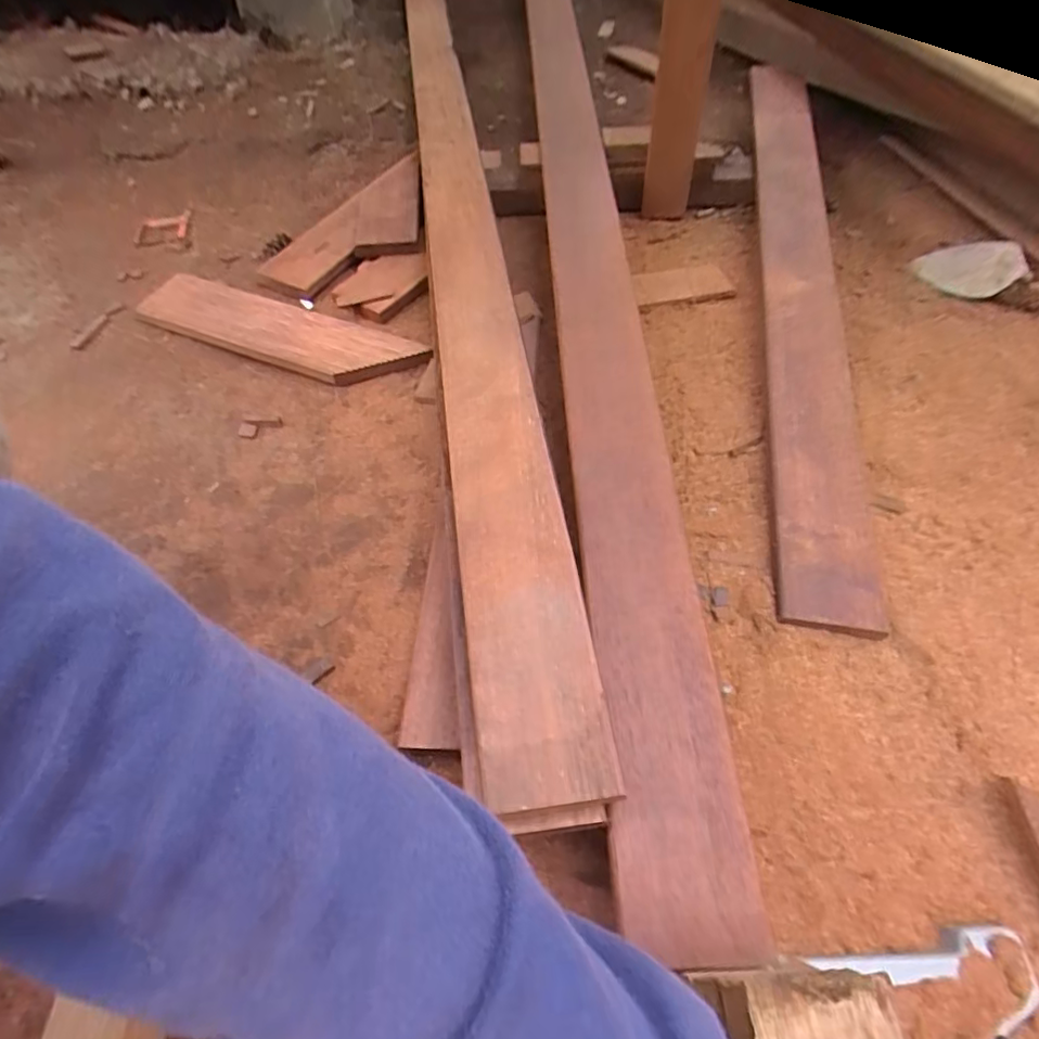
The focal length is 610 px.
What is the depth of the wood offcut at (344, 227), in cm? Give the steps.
Edges: (259, 282), (419, 161)
True size ≈ 29.3 cm
Size in pixels = √((419 - 259)² + (282 - 161)²) = 201 px
Depth = focal length · true size / size in pixels = 610 · 29.3 / 201 = 88.9 cm
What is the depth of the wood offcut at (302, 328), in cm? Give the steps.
Edges: (147, 295), (405, 367)
True size ≈ 34.0 cm
Size in pixels = √((405 - 147)² + (367 - 295)²) = 268 px
Depth = focal length · true size / size in pixels = 610 · 34.0 / 268 = 77.4 cm
